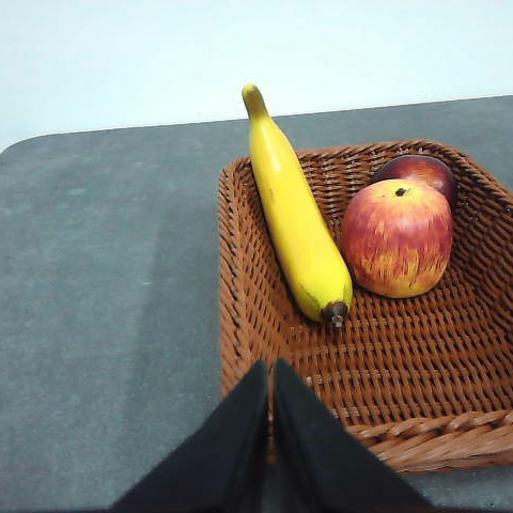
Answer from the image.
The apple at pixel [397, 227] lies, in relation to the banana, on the right side of it in the image.
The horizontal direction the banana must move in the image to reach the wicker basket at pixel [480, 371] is right.
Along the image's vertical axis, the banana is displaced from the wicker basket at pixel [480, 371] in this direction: up.
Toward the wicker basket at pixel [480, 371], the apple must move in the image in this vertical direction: down.
